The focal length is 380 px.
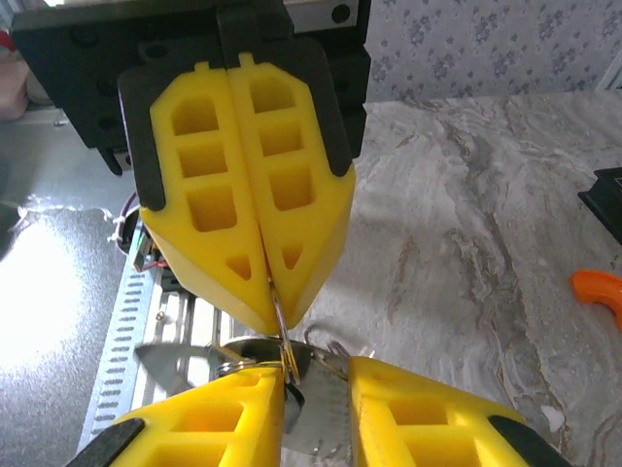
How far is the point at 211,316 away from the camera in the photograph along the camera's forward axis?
406 mm

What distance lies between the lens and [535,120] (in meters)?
0.63

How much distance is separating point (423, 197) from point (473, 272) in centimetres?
12.7

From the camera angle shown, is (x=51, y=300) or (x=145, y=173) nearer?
(x=145, y=173)

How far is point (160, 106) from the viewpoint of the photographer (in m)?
0.09

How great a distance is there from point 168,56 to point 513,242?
468 mm

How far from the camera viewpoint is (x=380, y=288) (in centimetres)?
42.6

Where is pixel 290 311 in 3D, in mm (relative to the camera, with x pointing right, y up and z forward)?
(-5, -17, 85)

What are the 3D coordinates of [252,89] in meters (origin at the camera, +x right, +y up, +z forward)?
(-0.015, 0.037, 0.096)

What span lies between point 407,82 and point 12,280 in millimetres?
680

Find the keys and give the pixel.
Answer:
(316, 423)

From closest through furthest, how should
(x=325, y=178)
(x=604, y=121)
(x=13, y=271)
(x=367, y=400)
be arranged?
(x=367, y=400) → (x=325, y=178) → (x=13, y=271) → (x=604, y=121)

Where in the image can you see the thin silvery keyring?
(282, 336)

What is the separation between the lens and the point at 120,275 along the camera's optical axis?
1.440 ft

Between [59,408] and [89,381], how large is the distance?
0.03 m

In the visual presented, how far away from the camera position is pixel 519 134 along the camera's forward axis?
0.60 m

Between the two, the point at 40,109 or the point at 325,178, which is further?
the point at 40,109

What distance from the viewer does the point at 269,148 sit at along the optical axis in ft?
0.32

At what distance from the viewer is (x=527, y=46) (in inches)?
26.59
